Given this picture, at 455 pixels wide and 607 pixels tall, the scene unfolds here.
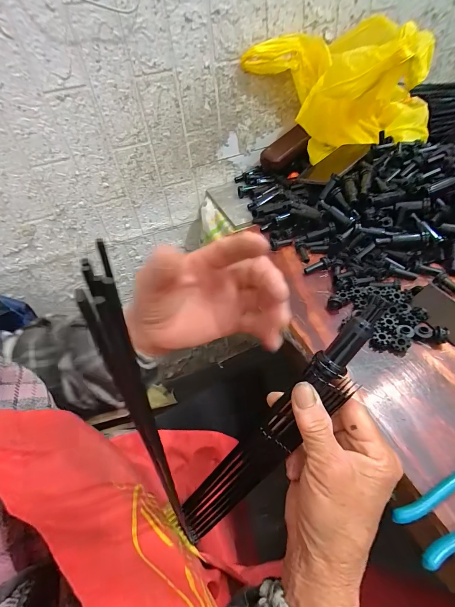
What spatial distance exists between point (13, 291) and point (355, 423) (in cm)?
79.3

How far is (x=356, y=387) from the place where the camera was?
205 mm

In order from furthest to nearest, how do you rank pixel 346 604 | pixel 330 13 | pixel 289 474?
pixel 330 13
pixel 289 474
pixel 346 604

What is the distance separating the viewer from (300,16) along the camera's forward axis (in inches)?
21.24

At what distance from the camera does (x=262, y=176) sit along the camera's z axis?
2.155 feet

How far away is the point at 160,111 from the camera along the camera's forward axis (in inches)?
22.24

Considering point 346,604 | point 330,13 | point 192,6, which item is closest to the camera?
point 346,604

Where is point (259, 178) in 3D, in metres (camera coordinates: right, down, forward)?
(0.074, -0.290, 0.660)

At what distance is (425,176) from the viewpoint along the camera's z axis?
18.25 inches

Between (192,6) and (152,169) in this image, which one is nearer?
(192,6)

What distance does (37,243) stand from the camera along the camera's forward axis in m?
0.64

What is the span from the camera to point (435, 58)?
0.69m

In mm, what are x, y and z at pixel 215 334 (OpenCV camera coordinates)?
(-11, 28, 256)

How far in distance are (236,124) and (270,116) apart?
0.09 m

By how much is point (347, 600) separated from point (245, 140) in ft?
2.41

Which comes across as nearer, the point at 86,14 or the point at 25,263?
the point at 86,14

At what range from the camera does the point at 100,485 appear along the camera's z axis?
0.563ft

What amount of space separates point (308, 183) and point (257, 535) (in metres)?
0.57

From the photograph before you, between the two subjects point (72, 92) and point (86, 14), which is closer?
point (86, 14)

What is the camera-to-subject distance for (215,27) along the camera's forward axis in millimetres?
505

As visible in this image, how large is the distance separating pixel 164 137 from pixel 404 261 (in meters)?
0.52

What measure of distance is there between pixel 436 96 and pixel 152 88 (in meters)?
0.62

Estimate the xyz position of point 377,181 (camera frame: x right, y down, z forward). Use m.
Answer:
(0.250, -0.203, 0.473)
